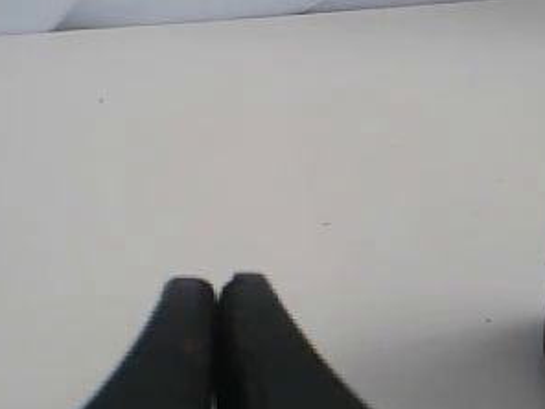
the point at (488, 216) observed depth	18 in
viewer distance to the point at (288, 262)	17 in
the point at (461, 15) to the point at (293, 48) dist	5 in
the point at (131, 282) range from camera	17 in
estimated 3D distance, the point at (35, 376) to the point at (488, 216)	9 in
viewer distance to the point at (35, 376)	15 in
Euclidean distance the point at (131, 282) to the point at (288, 262)	3 in
the point at (461, 15) distance to camera	27 in
